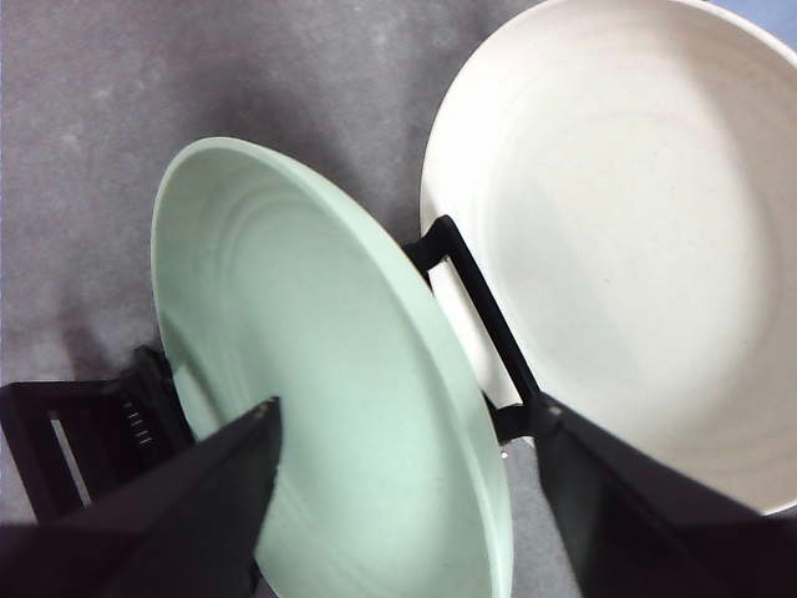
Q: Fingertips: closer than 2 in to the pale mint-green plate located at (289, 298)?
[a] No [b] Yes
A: [a] No
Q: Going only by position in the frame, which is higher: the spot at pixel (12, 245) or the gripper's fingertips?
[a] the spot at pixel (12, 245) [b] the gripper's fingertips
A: [a] the spot at pixel (12, 245)
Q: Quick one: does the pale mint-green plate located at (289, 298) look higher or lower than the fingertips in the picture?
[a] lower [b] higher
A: [b] higher
